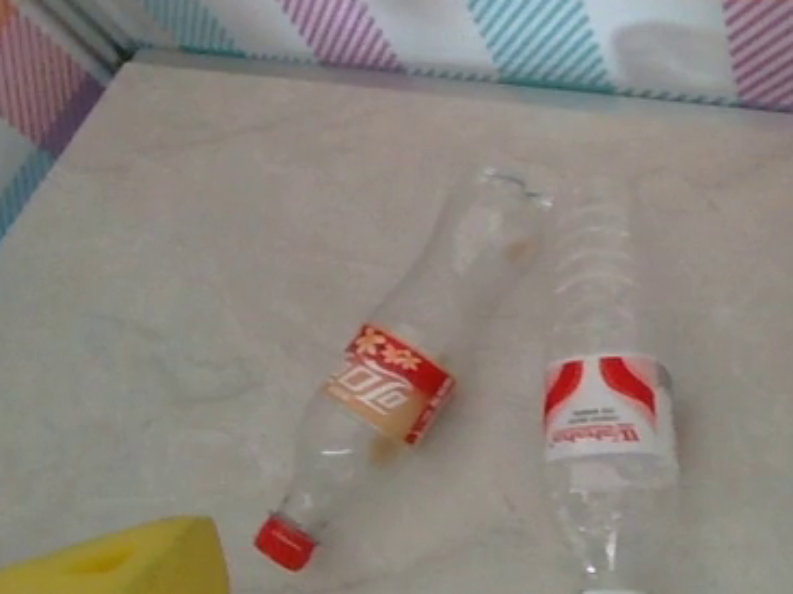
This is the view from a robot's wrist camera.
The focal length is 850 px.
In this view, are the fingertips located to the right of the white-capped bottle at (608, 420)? no
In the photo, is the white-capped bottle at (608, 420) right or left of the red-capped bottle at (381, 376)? right
